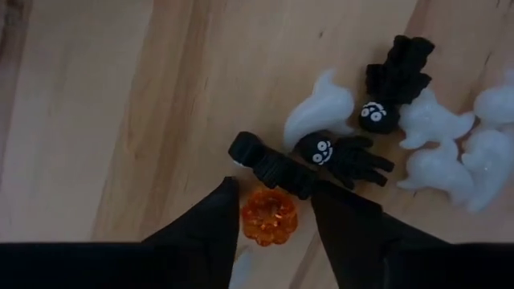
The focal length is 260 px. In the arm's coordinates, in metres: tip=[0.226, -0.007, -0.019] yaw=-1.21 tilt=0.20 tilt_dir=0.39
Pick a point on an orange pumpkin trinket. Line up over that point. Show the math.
Orange pumpkin trinket: pixel (269, 217)
Where the gripper would land: (283, 192)
Offset right in the picture ≈ -0.007 m
Offset up in the picture ≈ -0.006 m
Picture right, in the arm's axes = (cos(yaw), sin(yaw)) = (cos(-1.21), sin(-1.21)) = (0.353, -0.936)
Picture up, in the arm's axes = (-sin(yaw), cos(yaw)) = (0.936, 0.353)
Move = offset right * picture right + offset up * picture up = -0.007 * (0.353, -0.936) + (-0.006) * (0.936, 0.353) = (-0.008, 0.004) m
Goal = tip + move = (0.226, -0.007) + (-0.008, 0.004) = (0.218, -0.003) m
Length of the move = sqrt((-0.008)^2 + 0.004^2) = 0.009 m
Already lined up (within 0.02 m)? 0.009 < 0.02, so yes
